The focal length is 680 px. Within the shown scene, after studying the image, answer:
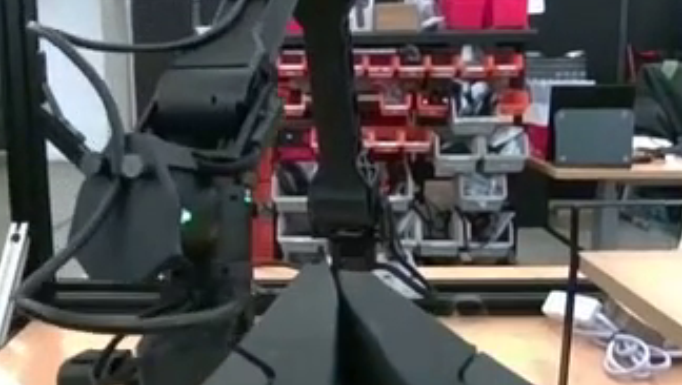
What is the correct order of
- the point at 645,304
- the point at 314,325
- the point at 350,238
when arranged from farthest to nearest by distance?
the point at 350,238 > the point at 645,304 > the point at 314,325

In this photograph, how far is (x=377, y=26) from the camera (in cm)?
227.0

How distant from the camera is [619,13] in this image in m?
4.129

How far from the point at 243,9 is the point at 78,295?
1.478 feet

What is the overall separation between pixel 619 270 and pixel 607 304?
283 millimetres

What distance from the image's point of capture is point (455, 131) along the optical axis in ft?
7.353

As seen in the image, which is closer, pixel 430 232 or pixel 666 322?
pixel 666 322

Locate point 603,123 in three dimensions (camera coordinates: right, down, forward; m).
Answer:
(0.811, -0.219, 2.229)

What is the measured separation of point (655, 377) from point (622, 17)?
3.938 meters

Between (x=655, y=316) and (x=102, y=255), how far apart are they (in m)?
0.284

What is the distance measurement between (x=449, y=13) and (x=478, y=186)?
56.8 centimetres

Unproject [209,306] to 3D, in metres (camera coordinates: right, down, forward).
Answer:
(-0.078, 0.066, 0.393)

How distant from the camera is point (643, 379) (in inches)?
24.17

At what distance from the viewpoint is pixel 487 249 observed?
7.603 ft

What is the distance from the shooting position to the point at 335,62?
0.644 m

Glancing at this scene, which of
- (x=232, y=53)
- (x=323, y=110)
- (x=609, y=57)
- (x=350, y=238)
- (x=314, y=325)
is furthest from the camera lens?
(x=609, y=57)

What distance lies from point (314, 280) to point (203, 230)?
27.4cm

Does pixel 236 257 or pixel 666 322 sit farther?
pixel 236 257

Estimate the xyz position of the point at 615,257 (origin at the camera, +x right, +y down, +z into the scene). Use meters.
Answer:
(0.175, 0.042, 0.461)

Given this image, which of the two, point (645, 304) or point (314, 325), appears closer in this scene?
point (314, 325)

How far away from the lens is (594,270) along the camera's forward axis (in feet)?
1.455

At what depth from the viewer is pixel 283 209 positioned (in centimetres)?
248.9

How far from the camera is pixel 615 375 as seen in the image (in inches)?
24.32
